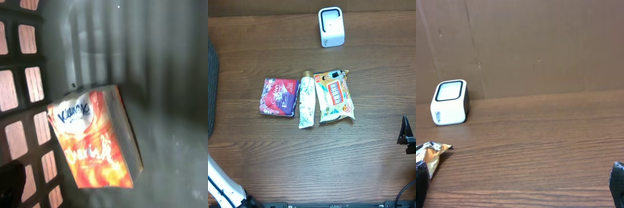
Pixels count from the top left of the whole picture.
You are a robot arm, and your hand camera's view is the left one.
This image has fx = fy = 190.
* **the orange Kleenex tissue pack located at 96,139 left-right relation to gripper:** left
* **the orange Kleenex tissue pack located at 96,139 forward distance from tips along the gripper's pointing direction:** 0.035 m
